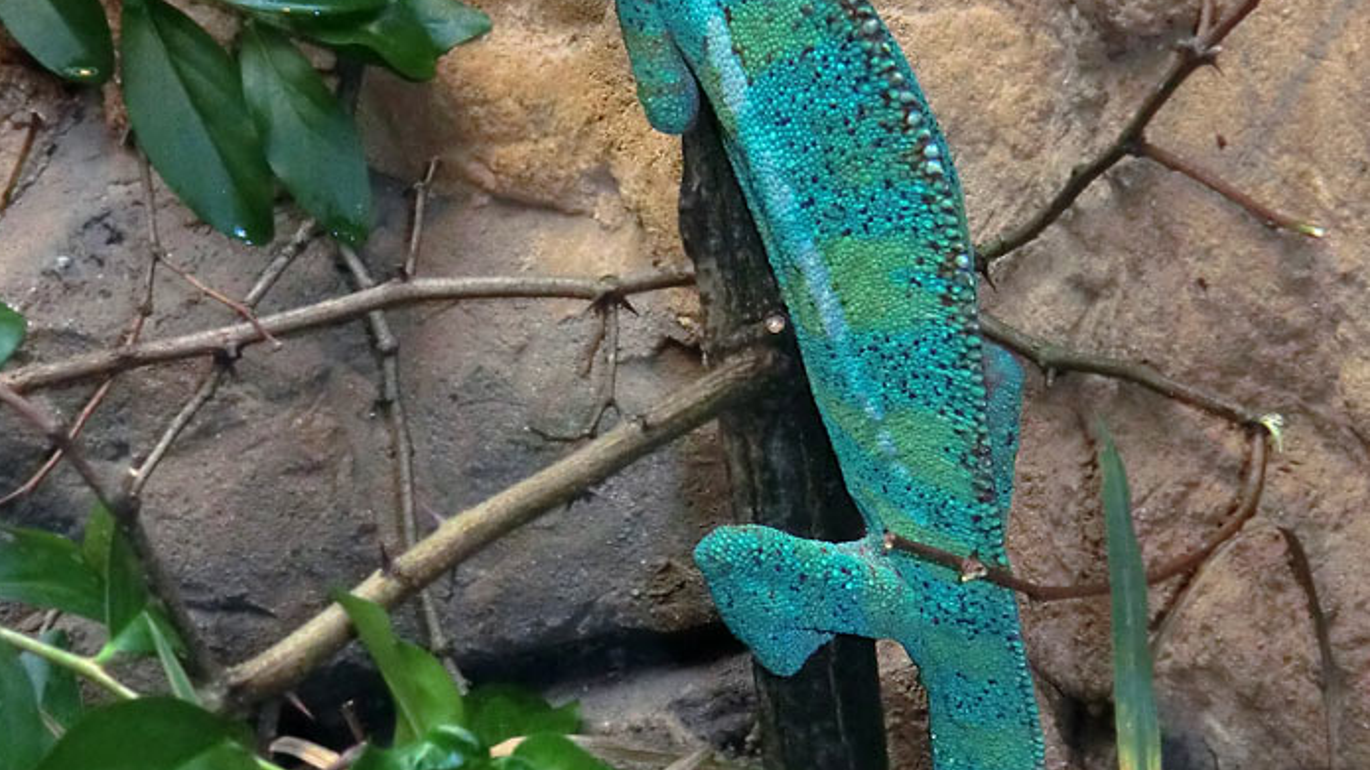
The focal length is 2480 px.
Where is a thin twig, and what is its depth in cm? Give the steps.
Location: (495, 522)
Opposite edges: (223, 696), (767, 357)
Apparent size = √((767 - 223)² + (696 - 357)²) = 641 px
Actual size ≈ 9.2 cm
Depth = focal length · actual size / apparent size = 2480 · 9.2 / 641 = 35.6 cm
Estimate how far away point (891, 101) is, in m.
0.40
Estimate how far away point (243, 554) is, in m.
0.48
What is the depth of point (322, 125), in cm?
42.7
